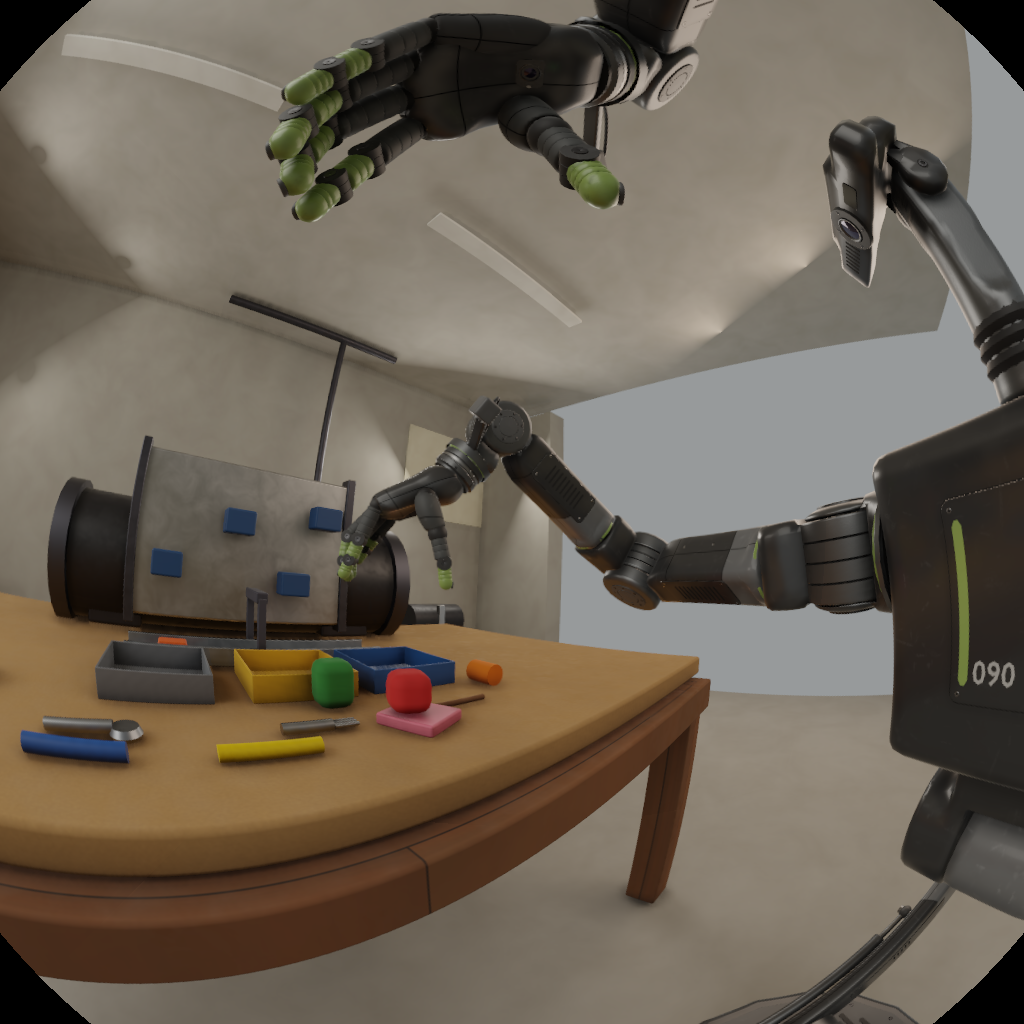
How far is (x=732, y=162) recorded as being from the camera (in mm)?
1241

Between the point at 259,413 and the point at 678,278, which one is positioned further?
the point at 259,413

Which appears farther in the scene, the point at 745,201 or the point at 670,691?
the point at 745,201

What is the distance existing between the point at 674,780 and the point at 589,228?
8.579 ft

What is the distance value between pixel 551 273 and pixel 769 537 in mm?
2590

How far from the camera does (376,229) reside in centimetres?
191.7

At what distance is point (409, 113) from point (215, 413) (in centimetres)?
341.5

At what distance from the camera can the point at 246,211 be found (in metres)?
1.545

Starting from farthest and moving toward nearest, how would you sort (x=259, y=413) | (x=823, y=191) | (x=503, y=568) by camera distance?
(x=503, y=568)
(x=259, y=413)
(x=823, y=191)

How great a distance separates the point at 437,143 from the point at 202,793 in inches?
92.14

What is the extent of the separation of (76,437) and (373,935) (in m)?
3.503

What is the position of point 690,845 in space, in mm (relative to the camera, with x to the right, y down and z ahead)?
(654, 1222, 999)

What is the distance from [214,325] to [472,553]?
11.763 ft

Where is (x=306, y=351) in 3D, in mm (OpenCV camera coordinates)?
(-1907, -1490, 3168)

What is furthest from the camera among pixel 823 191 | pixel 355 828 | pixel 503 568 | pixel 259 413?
pixel 503 568

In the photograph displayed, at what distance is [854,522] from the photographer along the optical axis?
0.842 ft

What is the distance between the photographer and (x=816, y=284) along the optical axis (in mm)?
1918

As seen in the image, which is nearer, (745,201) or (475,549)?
(745,201)

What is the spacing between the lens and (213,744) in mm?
297

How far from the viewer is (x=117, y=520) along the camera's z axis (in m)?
0.621

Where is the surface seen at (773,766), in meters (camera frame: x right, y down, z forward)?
(1.367, 1.330, 1.473)

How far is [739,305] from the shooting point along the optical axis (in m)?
2.381

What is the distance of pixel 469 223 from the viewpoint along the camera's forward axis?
75.68 inches
